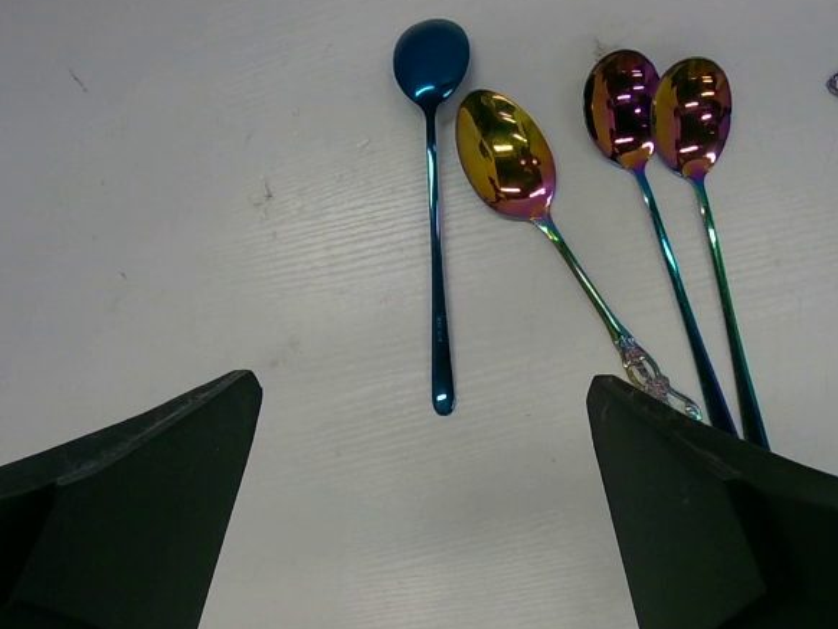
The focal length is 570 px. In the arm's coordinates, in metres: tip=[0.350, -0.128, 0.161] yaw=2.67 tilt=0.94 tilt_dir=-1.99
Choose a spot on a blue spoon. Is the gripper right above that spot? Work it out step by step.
Blue spoon: at (435, 255)
Spot straight below the gripper: (456, 369)
Gap right in the image ≈ -0.011 m
Gap up in the image ≈ 0.059 m
Image right, in the arm's axes = (cos(yaw), sin(yaw)) = (cos(2.67), sin(2.67)) = (-0.891, 0.454)
Image up, in the arm's axes = (-sin(yaw), cos(yaw)) = (-0.454, -0.891)
Move = gap right × image right + gap up × image up = -0.011 × (-0.891, 0.454) + 0.059 × (-0.454, -0.891) = (-0.017, -0.058) m
Target = tip + move = (0.350, -0.128) + (-0.017, -0.058) = (0.333, -0.186) m
Length of the move = √((-0.017)² + (-0.058)²) = 0.060 m
Lined up (within 0.02 m)? 0.060 ≥ 0.02, so no
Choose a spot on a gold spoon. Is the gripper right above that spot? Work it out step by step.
Gold spoon: at (504, 154)
Spot straight below the gripper: (456, 369)
Gap right in the image ≈ 0.025 m
Gap up in the image ≈ 0.101 m
Image right, in the arm's axes = (cos(yaw), sin(yaw)) = (cos(2.67), sin(2.67)) = (-0.891, 0.454)
Image up, in the arm's axes = (-sin(yaw), cos(yaw)) = (-0.454, -0.891)
Move = gap right × image right + gap up × image up = 0.025 × (-0.891, 0.454) + 0.101 × (-0.454, -0.891) = (-0.068, -0.079) m
Target = tip + move = (0.350, -0.128) + (-0.068, -0.079) = (0.282, -0.207) m
Length of the move = √((-0.068)² + (-0.079)²) = 0.104 m
Lined up (within 0.02 m)? 0.104 ≥ 0.02, so no
